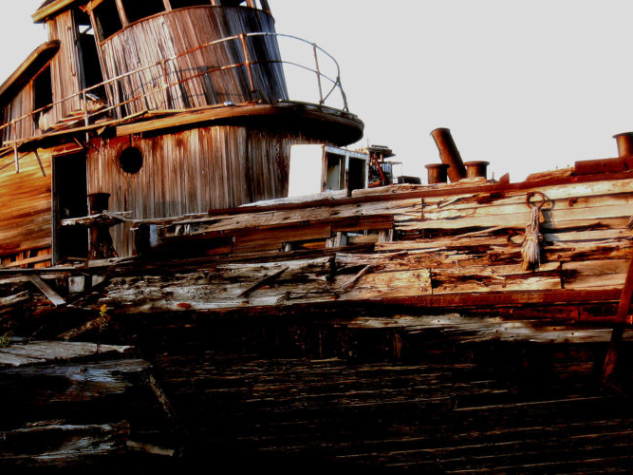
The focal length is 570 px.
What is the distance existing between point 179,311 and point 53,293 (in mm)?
2075

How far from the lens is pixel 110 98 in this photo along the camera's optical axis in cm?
1112

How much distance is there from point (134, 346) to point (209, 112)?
422 centimetres

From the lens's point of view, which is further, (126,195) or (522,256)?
(126,195)

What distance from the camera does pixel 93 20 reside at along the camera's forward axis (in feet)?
38.0

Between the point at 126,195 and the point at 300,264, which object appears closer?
the point at 300,264

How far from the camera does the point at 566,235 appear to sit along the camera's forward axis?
5321mm

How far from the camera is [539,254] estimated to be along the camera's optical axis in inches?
204

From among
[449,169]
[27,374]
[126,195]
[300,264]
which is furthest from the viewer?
[126,195]

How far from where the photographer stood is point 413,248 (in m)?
5.71

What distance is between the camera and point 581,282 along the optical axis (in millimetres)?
5091

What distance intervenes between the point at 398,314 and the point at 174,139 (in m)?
5.81

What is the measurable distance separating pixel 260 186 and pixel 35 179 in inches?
207

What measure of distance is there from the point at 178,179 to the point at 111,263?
293 cm

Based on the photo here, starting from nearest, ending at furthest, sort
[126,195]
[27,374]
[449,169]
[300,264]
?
[27,374]
[300,264]
[449,169]
[126,195]

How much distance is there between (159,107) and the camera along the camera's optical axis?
10387mm

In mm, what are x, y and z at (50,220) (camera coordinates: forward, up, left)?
(11476, 341, 5461)

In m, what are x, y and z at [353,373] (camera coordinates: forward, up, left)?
(5.60, -1.34, -0.36)

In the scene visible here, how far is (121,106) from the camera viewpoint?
11.0 metres

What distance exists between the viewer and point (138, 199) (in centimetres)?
1001

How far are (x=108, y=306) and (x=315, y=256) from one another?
8.52ft

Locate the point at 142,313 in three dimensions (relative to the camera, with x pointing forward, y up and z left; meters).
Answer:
(6.46, -0.88, 2.00)

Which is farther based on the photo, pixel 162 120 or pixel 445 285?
pixel 162 120
